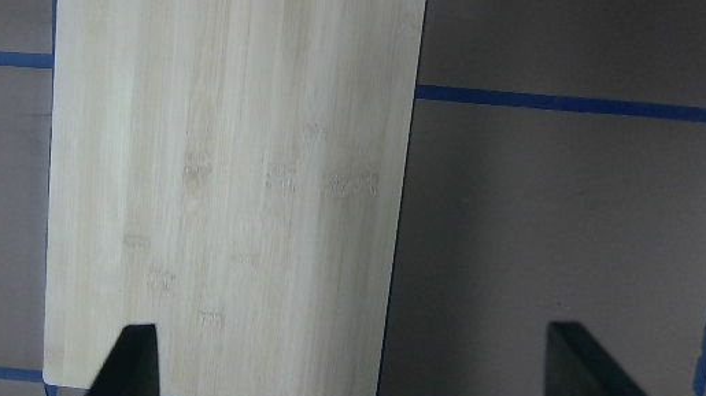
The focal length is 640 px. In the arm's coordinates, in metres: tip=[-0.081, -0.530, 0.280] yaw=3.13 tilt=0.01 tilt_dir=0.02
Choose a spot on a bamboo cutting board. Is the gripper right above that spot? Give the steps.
Bamboo cutting board: at (233, 82)
Where the gripper would land: (321, 149)
Offset right in the picture ≈ -0.059 m
Offset up in the picture ≈ 0.047 m
Picture right, in the arm's axes = (cos(yaw), sin(yaw)) = (cos(3.13), sin(3.13)) = (-1.000, 0.012)
Picture up, in the arm's axes = (-sin(yaw), cos(yaw)) = (-0.012, -1.000)
Move = offset right · picture right + offset up · picture up = -0.059 · (-1.000, 0.012) + 0.047 · (-0.012, -1.000) = (0.058, -0.048) m
New position = tip + move = (-0.081, -0.530) + (0.058, -0.048) = (-0.023, -0.578) m
Distance to move = √(0.058² + (-0.048)²) = 0.075 m
Lined up (within 0.02 m)? 0.075 ≥ 0.02, so no
